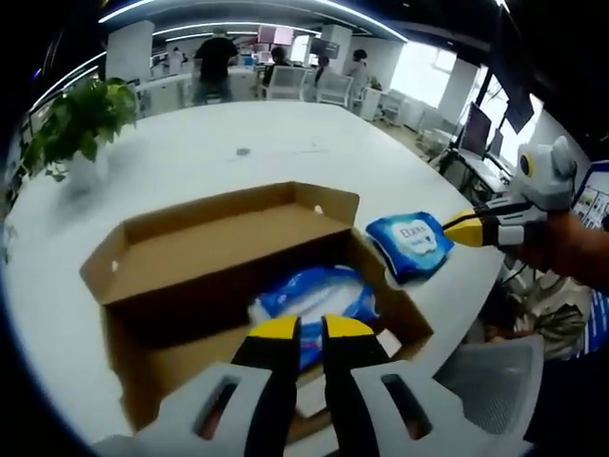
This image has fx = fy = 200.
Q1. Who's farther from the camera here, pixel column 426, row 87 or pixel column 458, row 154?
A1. Pixel column 426, row 87

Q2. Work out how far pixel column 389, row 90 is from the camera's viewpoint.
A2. 366.4 cm

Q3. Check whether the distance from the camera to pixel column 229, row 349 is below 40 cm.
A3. Yep

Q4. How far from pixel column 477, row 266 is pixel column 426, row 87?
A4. 506.6 cm

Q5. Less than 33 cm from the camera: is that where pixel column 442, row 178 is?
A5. Nope

